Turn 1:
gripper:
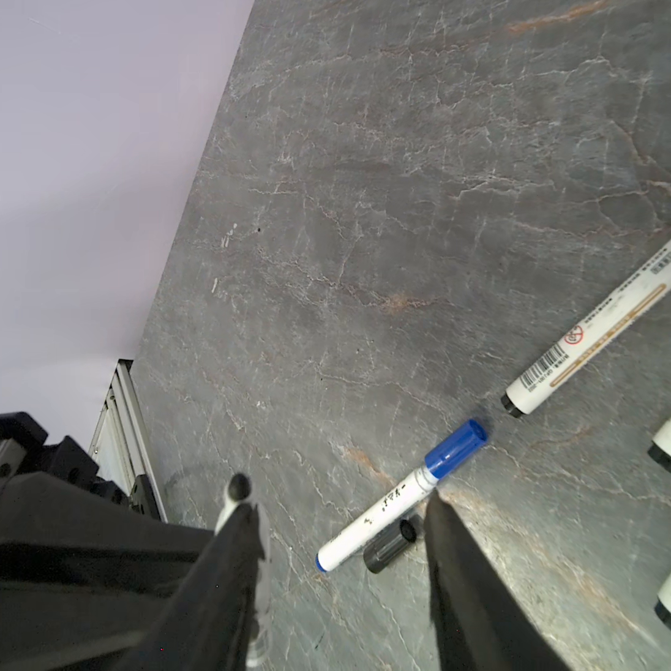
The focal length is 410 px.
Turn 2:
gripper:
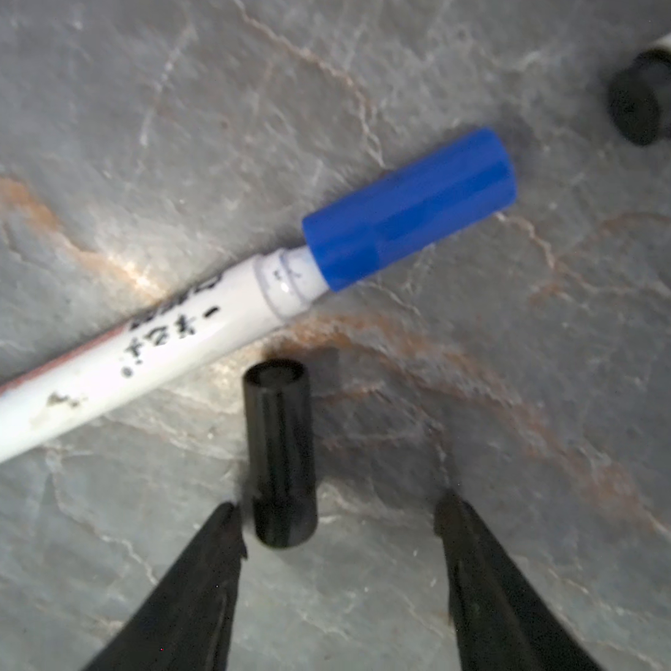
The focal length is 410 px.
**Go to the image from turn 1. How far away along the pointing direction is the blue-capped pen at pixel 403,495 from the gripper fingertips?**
That'd be 0.095 m.

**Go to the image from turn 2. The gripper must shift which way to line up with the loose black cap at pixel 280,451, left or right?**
I'm going with left.

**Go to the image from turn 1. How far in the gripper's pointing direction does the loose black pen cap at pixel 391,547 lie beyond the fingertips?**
Close to 0.085 m.

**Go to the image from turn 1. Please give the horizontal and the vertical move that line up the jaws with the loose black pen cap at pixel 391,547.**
Shift it 0.030 m to the right and 0.138 m down.

